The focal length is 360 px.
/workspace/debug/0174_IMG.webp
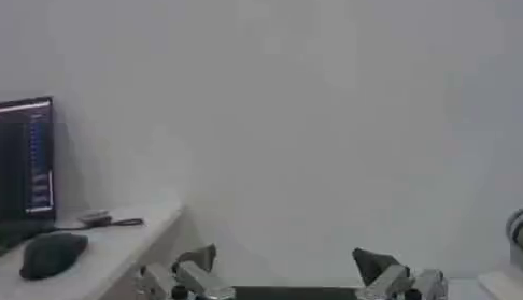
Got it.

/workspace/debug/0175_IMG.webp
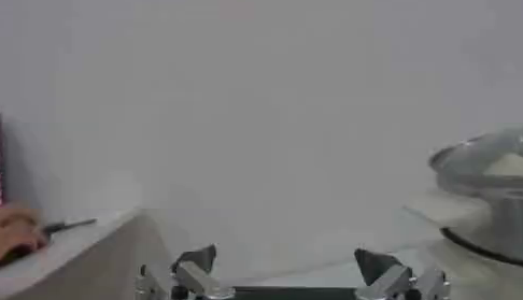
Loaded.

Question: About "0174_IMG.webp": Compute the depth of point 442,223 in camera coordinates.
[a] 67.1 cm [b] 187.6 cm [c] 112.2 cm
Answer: a

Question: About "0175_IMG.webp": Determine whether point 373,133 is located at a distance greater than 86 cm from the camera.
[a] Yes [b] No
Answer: b

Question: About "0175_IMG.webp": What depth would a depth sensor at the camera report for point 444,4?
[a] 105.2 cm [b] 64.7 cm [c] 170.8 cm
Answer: b

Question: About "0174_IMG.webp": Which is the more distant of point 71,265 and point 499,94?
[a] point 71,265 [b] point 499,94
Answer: b

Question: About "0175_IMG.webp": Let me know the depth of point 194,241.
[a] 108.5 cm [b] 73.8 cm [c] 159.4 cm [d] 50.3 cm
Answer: b

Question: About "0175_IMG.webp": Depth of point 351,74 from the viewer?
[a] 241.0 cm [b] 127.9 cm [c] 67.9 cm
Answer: c

